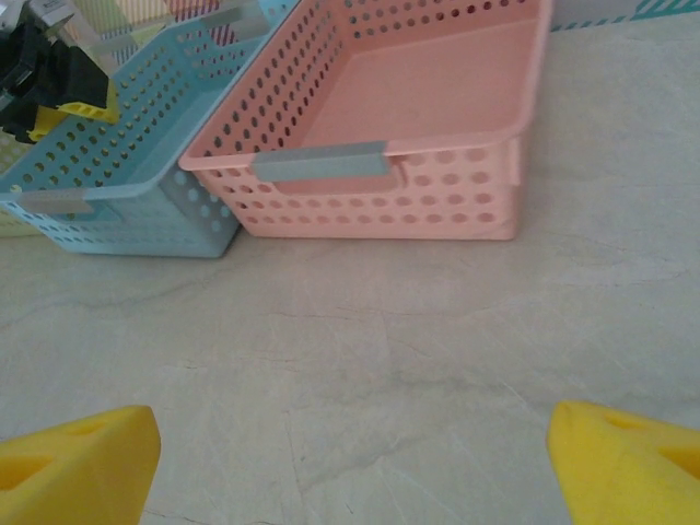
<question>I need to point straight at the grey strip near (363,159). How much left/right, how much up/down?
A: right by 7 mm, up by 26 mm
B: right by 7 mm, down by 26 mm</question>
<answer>A</answer>
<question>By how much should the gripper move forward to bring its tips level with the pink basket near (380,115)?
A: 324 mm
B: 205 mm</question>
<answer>A</answer>
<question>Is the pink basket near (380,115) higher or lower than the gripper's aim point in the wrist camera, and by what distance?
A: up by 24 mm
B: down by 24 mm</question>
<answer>A</answer>
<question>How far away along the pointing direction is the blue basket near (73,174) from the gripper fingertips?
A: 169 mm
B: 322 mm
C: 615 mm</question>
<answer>B</answer>
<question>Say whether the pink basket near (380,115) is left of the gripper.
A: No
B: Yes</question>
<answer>A</answer>
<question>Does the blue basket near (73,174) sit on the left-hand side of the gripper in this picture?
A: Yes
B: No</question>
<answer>A</answer>
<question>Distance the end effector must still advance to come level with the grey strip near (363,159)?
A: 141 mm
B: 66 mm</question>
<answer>A</answer>
